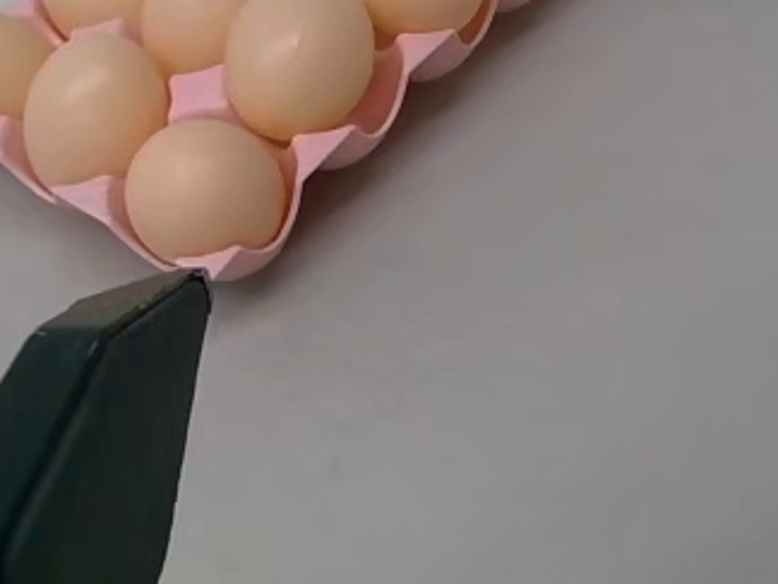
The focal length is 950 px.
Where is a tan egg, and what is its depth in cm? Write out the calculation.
Position in the image: (94, 106)
Edges: (25, 109), (166, 109)
Span in pixels = 166 - 25 = 141 px
Physical span: about 3.9 cm
Depth = focal length * physical span / span in pixels = 950 * 3.9 / 141 = 26.3 cm
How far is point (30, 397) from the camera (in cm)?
6.9
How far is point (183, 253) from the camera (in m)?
0.241
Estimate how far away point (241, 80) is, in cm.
25.8
